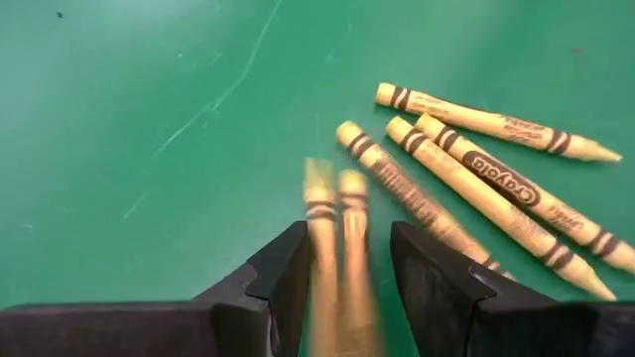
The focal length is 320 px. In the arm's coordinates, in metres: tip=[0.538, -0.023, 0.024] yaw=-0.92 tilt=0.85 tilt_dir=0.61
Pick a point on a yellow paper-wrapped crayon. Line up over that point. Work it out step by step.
Yellow paper-wrapped crayon: at (611, 249)
Spot straight below the gripper: (348, 242)
Gap right in the picture ≈ 0.085 m
Gap up in the picture ≈ -0.006 m
Picture right, in the arm's axes = (cos(yaw), sin(yaw)) = (cos(-0.92), sin(-0.92)) = (0.606, -0.796)
Picture up, in the arm's axes = (-sin(yaw), cos(yaw)) = (0.796, 0.606)
Move = gap right · picture right + gap up · picture up = 0.085 · (0.606, -0.796) + (-0.006) · (0.796, 0.606) = (0.047, -0.071) m
New position = tip + move = (0.538, -0.023) + (0.047, -0.071) = (0.585, -0.094) m
Length of the move = √(0.047² + (-0.071)²) = 0.085 m
Lined up already (within 0.02 m)? 0.085 ≥ 0.02, so no
